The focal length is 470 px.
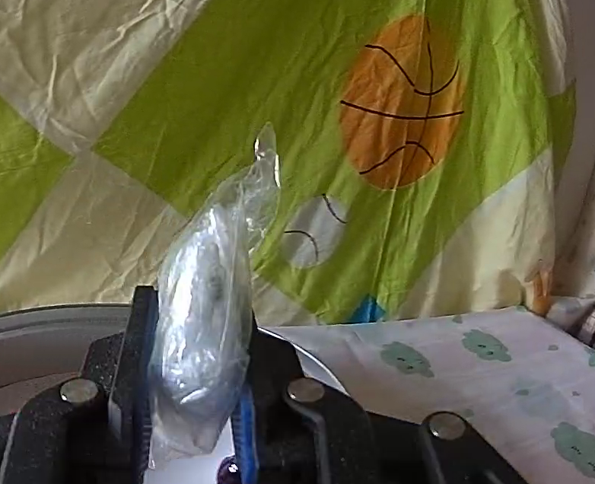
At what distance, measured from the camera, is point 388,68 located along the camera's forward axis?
1.345 ft

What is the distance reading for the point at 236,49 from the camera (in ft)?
1.23

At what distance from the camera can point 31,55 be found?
12.35 inches

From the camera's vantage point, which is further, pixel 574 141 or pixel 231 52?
pixel 574 141

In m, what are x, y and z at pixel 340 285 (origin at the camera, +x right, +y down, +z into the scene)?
(0.044, 0.044, 0.466)

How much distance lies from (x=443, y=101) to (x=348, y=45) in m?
0.11

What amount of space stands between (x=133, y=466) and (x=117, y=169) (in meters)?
0.35

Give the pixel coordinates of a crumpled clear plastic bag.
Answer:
[207,309]

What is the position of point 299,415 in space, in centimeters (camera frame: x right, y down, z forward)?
(0.2, 3.1, 8.1)

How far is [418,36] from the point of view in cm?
40.5

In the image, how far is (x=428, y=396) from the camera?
35.4 cm

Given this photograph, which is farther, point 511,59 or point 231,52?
point 511,59

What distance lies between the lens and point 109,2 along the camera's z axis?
0.32 m

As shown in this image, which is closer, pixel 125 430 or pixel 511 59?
pixel 125 430

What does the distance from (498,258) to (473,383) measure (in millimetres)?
160

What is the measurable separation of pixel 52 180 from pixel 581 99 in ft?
2.00

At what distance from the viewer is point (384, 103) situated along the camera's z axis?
1.373ft

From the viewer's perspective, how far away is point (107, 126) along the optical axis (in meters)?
0.36
